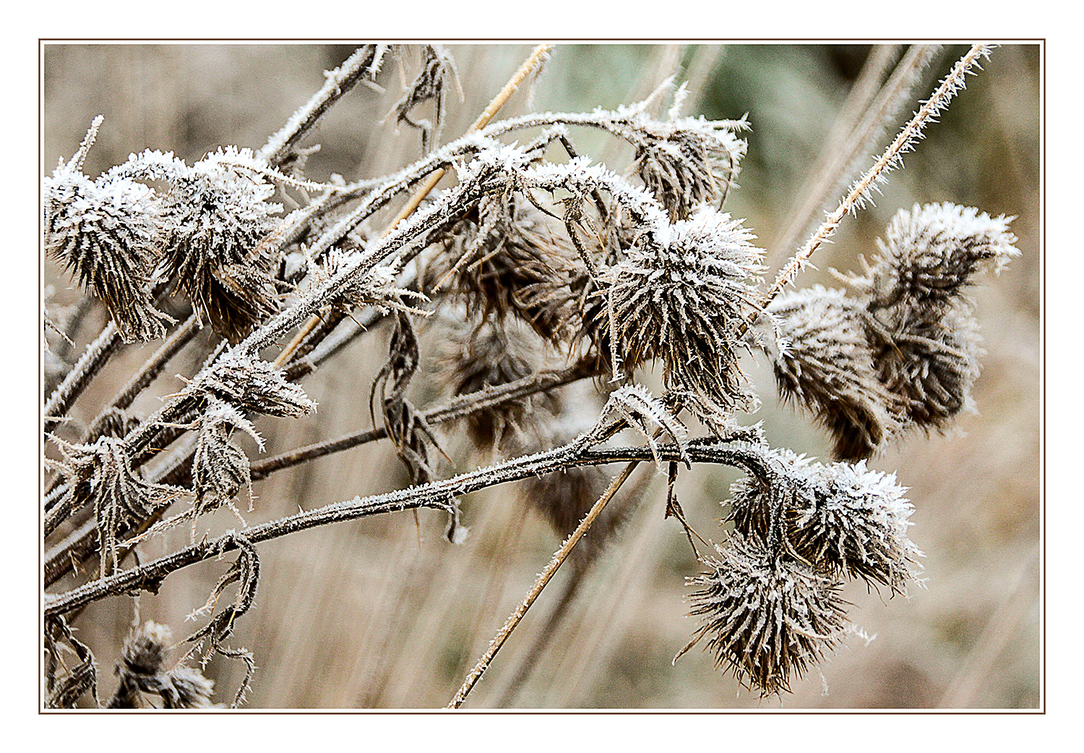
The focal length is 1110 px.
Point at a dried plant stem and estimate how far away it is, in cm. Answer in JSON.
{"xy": [397, 501], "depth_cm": 16.4}
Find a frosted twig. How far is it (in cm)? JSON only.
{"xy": [880, 166], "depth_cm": 17.4}
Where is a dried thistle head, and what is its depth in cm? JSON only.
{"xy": [689, 307], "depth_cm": 14.9}
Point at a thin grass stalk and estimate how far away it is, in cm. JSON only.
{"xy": [435, 175], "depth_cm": 16.9}
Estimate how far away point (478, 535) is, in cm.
18.1
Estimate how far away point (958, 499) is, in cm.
17.5
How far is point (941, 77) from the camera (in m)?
0.175
